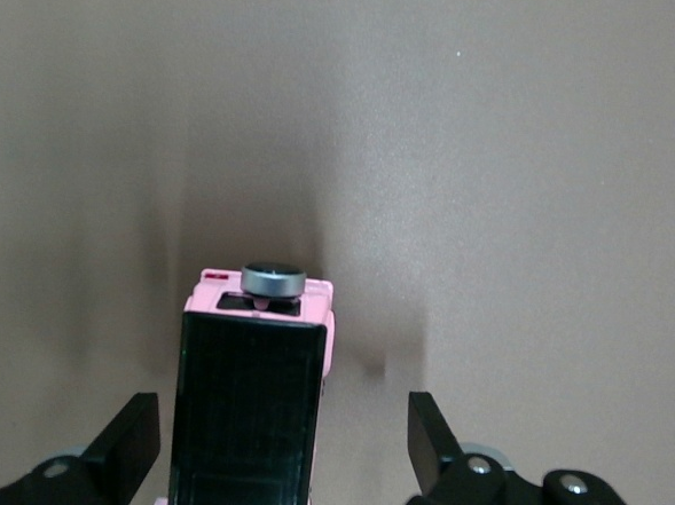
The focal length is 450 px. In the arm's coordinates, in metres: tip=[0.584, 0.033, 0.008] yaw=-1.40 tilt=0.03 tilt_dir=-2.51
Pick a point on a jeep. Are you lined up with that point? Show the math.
Jeep: pixel (250, 396)
Going straight down, the gripper lands at: (283, 402)
Offset right in the picture: about -0.008 m
Offset up in the picture: about 0.021 m
Picture right, in the arm's axes = (cos(yaw), sin(yaw)) = (cos(-1.40), sin(-1.40)) = (0.170, -0.985)
Picture up, in the arm's axes = (-sin(yaw), cos(yaw)) = (0.985, 0.170)
Move = offset right * picture right + offset up * picture up = -0.008 * (0.170, -0.985) + 0.021 * (0.985, 0.170) = (0.019, 0.011) m
New position = tip + move = (0.584, 0.033) + (0.019, 0.011) = (0.603, 0.044) m
Length of the move = sqrt(0.019^2 + 0.011^2) = 0.022 m
Lined up (within 0.02 m)? 0.022 >= 0.02, so no
